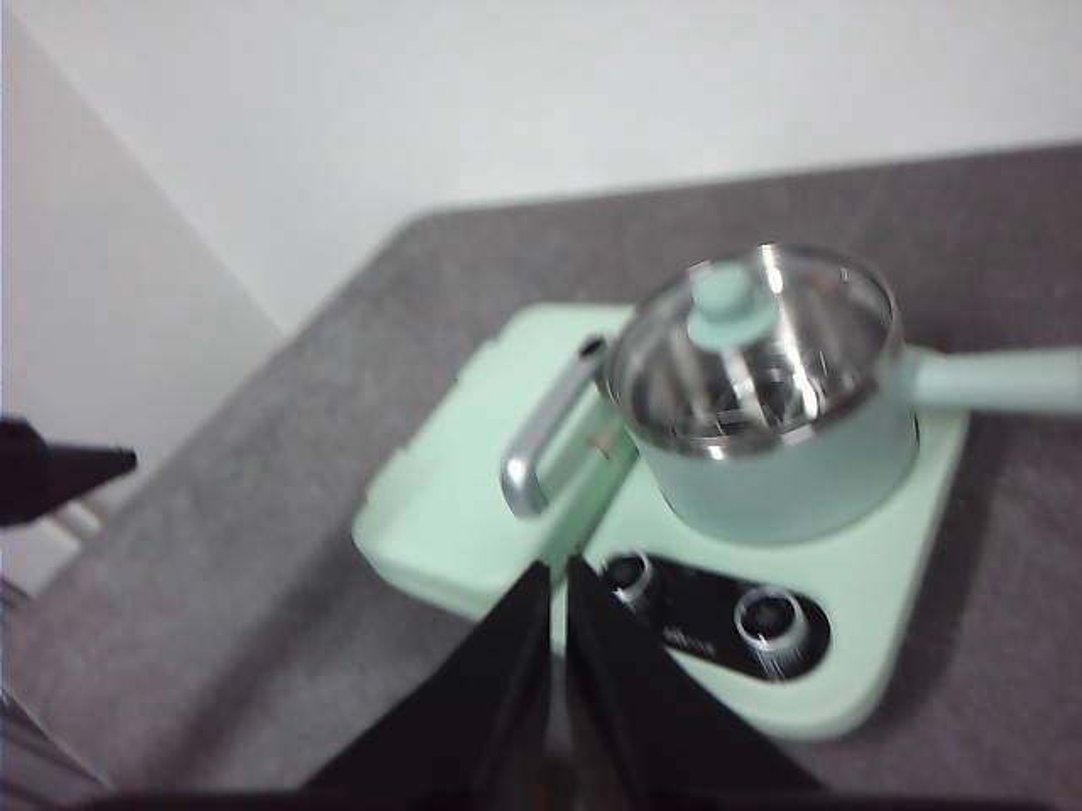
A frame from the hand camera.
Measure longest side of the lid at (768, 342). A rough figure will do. That's around 6in.
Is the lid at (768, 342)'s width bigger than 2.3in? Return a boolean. True
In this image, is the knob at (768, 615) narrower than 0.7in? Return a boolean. False
